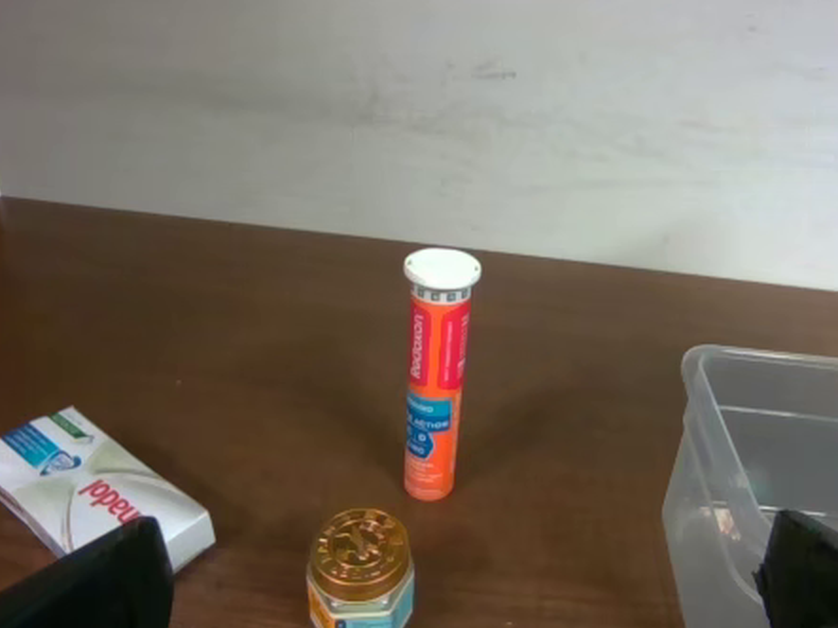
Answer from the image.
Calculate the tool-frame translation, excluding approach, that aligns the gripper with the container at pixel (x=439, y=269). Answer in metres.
Move the gripper 0.015 m left and 0.025 m down.
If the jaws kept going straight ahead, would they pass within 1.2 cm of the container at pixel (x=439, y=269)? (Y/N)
N
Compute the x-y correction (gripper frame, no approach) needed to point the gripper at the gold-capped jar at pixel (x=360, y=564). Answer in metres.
You'd move 0.043 m left and 0.113 m down.
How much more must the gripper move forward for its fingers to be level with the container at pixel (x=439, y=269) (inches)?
Still 7.5 in.
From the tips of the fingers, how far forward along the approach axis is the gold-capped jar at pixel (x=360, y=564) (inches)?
Still 4.0 in.
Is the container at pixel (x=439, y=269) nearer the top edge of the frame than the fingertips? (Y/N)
Y.
